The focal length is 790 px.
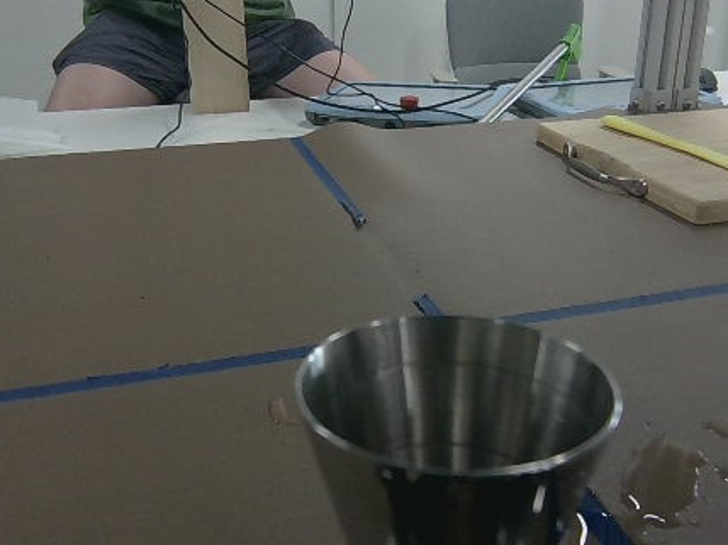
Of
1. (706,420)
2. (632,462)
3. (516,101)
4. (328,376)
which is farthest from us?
(516,101)

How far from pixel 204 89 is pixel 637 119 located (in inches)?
30.68

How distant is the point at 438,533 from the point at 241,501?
139 mm

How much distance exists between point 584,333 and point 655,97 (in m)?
0.495

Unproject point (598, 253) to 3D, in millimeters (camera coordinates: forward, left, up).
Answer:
(480, -143, 11)

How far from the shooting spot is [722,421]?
1.056 ft

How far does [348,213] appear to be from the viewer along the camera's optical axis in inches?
21.75

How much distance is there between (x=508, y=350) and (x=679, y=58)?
679mm

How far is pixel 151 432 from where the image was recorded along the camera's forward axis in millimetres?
324

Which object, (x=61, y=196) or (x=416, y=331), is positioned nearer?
(x=416, y=331)

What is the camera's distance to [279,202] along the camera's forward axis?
577 mm

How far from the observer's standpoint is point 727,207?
52.0 cm

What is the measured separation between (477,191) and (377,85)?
0.804 m

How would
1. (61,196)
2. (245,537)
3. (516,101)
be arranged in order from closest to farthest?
(245,537) < (61,196) < (516,101)

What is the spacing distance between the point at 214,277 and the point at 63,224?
147 mm

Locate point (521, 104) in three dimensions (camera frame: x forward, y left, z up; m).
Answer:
(1.282, -0.260, 0.277)

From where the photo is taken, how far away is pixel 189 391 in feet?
1.150

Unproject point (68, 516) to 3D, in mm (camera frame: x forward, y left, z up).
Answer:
(280, 102, -84)

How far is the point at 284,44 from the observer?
1.579m

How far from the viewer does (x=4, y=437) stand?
0.322m

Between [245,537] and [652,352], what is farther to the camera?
[652,352]

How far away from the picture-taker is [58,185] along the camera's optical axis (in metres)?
0.616

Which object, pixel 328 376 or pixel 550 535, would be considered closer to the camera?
pixel 550 535
